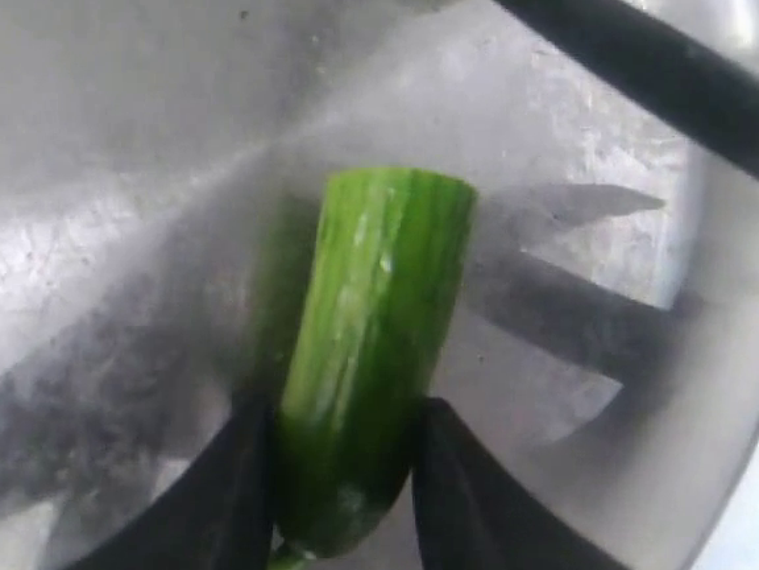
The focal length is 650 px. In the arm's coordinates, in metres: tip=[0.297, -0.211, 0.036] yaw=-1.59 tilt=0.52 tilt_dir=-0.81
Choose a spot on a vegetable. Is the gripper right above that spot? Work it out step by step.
Vegetable: pixel (370, 358)
Going straight down, the gripper lands at: (343, 448)
Error right in the picture ≈ -0.004 m
Error up in the picture ≈ 0.019 m
Picture right, in the arm's axes = (cos(yaw), sin(yaw)) = (cos(-1.59), sin(-1.59)) = (-0.019, -1.000)
Picture up, in the arm's axes = (-sin(yaw), cos(yaw)) = (1.000, -0.019)
Move = error right × picture right + error up × picture up = -0.004 × (-0.019, -1.000) + 0.019 × (1.000, -0.019) = (0.019, 0.004) m
Target = tip + move = (0.297, -0.211) + (0.019, 0.004) = (0.316, -0.207) m
Length of the move = √(0.019² + 0.004²) = 0.019 m
Lined up (within 0.02 m)? 0.019 < 0.02, so yes
